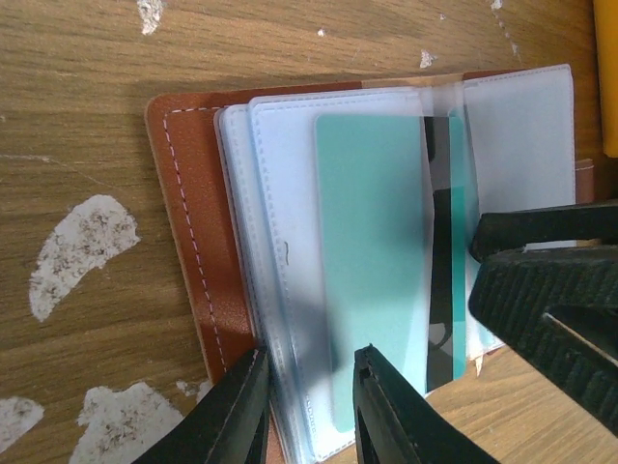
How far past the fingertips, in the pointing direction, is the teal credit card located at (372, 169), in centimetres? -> About 2.7cm.
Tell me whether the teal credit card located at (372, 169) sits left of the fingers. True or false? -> False.
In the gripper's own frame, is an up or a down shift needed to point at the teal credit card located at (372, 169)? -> Up.
